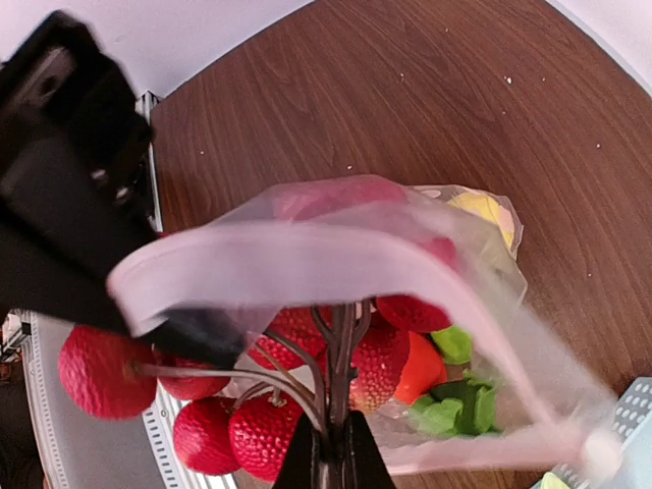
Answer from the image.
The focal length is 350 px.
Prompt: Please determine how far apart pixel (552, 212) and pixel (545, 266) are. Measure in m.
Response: The distance is about 0.059 m.

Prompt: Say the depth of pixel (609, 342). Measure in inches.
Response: Roughly 10.1 in from the viewpoint.

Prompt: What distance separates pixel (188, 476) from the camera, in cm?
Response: Looks like 36.2 cm.

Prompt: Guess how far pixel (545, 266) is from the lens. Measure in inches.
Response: The depth is 11.9 in.

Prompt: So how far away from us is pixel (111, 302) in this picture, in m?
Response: Its depth is about 0.070 m.

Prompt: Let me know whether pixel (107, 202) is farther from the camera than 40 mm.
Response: Yes

